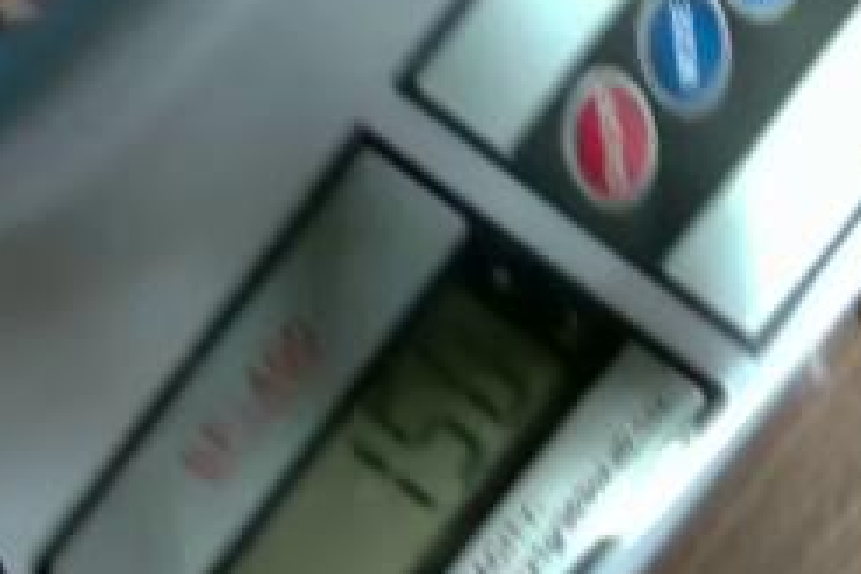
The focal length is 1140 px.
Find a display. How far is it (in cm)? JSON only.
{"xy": [456, 393], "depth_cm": 13.8}
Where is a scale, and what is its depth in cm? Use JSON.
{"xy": [323, 341], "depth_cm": 13.4}
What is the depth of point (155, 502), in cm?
13.4
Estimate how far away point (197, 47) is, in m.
0.126
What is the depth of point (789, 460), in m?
0.159
